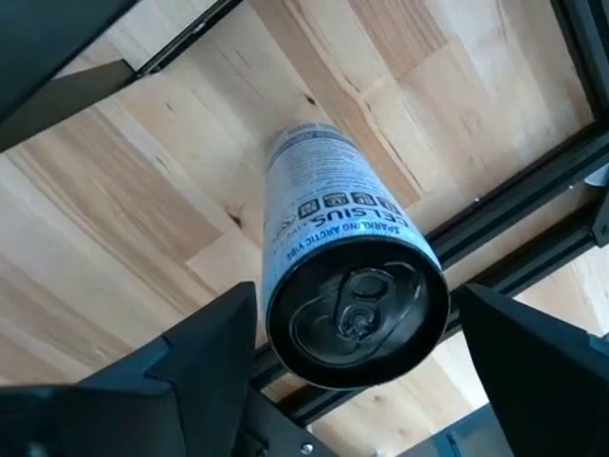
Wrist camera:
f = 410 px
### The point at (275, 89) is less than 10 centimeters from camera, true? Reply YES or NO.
NO.

